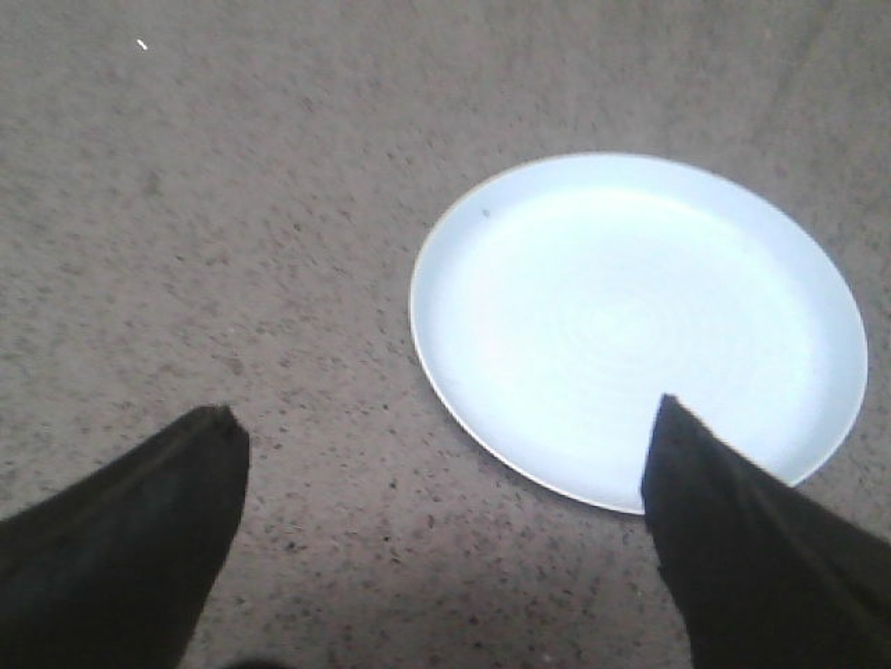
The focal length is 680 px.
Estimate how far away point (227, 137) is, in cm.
37.6
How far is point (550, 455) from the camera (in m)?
0.263
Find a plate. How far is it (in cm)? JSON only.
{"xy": [592, 285], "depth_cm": 31.5}
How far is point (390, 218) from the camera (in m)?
0.341
